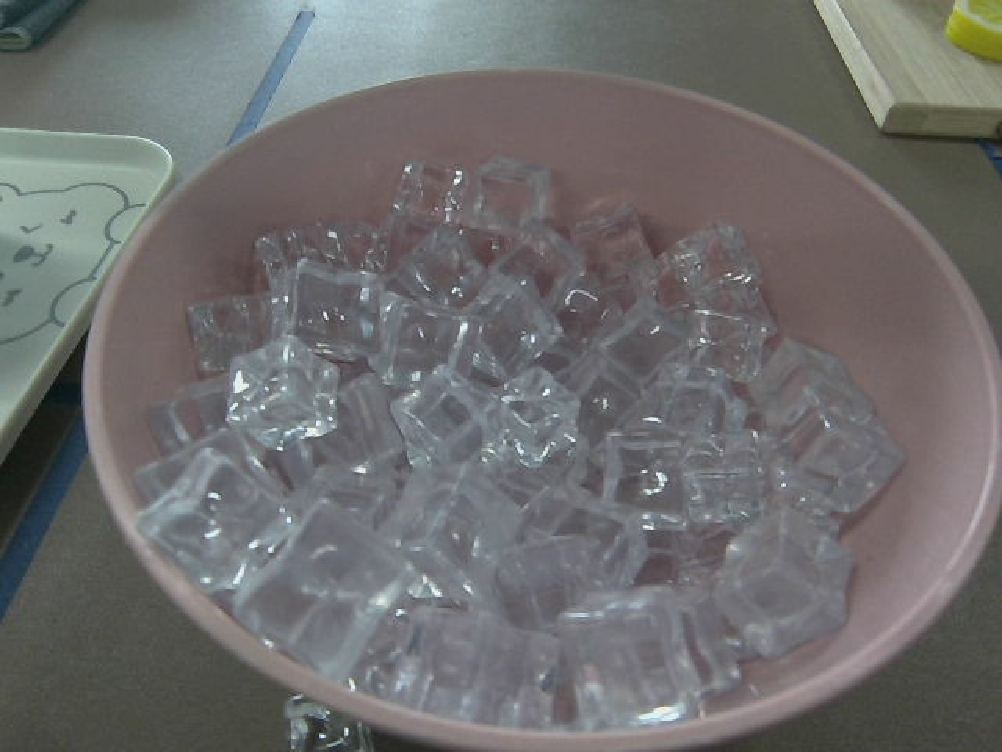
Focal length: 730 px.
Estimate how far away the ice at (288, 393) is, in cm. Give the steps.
Physical size ≈ 2.4 cm
Opposite edges: (231, 391), (336, 395)
Size in the image = √((336 - 231)² + (395 - 391)²) = 105 px
Depth = focal length × physical size / size in the image = 730 × 2.4 / 105 = 16.7 cm
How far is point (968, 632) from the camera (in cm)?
21.7
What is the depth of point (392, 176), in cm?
23.7
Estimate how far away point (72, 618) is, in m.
0.212
